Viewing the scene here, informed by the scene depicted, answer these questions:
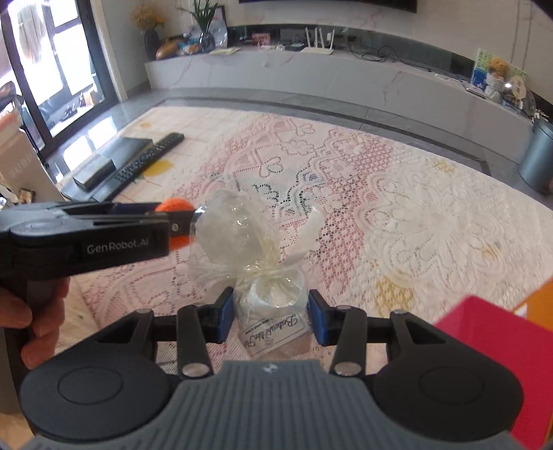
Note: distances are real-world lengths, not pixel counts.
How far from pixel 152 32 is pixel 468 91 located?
2500mm

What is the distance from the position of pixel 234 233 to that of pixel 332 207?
23.0 cm

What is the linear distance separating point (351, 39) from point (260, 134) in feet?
4.772

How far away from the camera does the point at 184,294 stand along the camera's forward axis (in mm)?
273

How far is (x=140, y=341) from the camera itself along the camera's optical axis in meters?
0.065

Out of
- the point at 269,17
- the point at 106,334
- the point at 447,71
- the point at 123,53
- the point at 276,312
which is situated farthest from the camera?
the point at 123,53

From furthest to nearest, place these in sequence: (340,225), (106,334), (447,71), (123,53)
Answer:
(123,53) > (447,71) > (340,225) > (106,334)

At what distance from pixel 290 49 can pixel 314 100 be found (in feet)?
1.284

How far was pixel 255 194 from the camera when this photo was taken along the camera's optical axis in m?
0.367

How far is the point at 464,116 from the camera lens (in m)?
1.103

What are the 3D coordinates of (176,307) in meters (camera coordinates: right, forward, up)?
(-0.108, 0.263, -0.082)

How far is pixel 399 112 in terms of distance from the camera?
1.329 metres

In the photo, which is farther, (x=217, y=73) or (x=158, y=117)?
(x=217, y=73)

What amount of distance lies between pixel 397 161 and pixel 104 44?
2555mm

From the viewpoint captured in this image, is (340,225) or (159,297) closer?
(159,297)

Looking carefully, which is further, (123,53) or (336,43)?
(123,53)

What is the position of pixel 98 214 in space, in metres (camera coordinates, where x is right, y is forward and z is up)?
(-0.132, 0.161, 0.015)

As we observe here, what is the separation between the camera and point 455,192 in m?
0.347

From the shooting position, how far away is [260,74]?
1.551 metres

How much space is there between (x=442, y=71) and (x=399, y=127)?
1.946 feet

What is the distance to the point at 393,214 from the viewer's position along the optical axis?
0.326 meters

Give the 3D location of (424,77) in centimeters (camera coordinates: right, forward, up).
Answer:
(84.8, 108.4, 87.9)

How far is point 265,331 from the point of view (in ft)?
0.378
